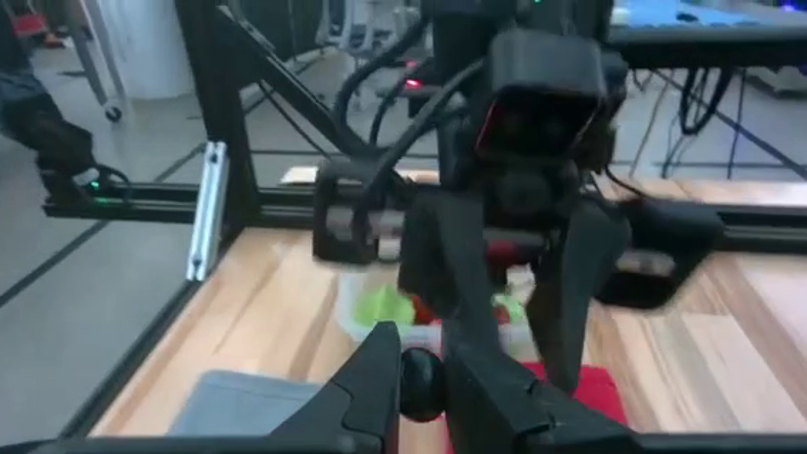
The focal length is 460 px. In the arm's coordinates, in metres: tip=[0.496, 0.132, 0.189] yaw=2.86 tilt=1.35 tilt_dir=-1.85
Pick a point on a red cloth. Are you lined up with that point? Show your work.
Red cloth: pixel (595, 393)
Where the gripper would land, going straight down: below the picture
Offset right in the picture ~ 0.141 m
Offset up in the picture ~ 0.135 m
Picture right, in the arm's axes = (cos(yaw), sin(yaw)) = (cos(2.86), sin(2.86)) = (-0.961, 0.278)
Picture up, in the arm's axes = (-sin(yaw), cos(yaw)) = (-0.278, -0.961)
Move = offset right * picture right + offset up * picture up = 0.141 * (-0.961, 0.278) + 0.135 * (-0.278, -0.961) = (-0.173, -0.091) m
New position = tip + move = (0.496, 0.132) + (-0.173, -0.091) = (0.323, 0.041) m
Length of the move = sqrt((-0.173)**2 + (-0.091)**2) = 0.195 m
Lined up (within 0.02 m)? 0.195 >= 0.02, so no
